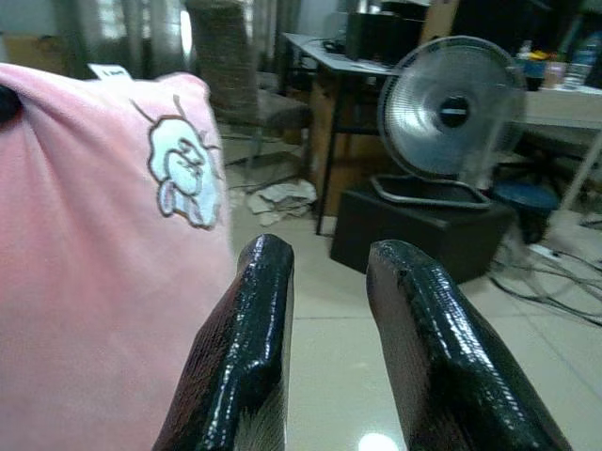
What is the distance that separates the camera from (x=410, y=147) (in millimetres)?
1174

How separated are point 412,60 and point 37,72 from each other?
110.7 centimetres

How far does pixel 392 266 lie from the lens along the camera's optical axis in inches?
3.17

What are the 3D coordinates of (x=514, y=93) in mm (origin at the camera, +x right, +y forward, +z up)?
(624, 1114, 375)

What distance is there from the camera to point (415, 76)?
1135 mm

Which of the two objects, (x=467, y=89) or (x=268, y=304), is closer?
(x=268, y=304)

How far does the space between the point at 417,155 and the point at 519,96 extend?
334 millimetres

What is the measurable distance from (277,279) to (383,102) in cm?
117.6

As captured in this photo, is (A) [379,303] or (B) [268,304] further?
(A) [379,303]

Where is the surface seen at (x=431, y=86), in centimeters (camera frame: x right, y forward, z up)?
(38.8, 113.5, 40.1)

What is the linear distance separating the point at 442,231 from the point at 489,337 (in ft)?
3.654

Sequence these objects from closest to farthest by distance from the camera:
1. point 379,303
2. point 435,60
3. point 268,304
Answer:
point 268,304
point 379,303
point 435,60

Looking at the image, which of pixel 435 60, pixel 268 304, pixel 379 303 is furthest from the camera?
pixel 435 60

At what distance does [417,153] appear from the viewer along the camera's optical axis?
117.6cm

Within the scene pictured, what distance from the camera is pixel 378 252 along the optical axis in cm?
9.5

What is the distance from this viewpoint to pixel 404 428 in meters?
0.075

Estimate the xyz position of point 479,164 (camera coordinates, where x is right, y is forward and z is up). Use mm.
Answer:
(545, 1165, 172)

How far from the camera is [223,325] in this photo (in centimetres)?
6.3

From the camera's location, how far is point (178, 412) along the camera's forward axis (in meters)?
0.054

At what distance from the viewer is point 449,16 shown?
3.952ft

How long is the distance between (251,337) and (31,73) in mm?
223

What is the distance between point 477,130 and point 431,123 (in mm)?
134
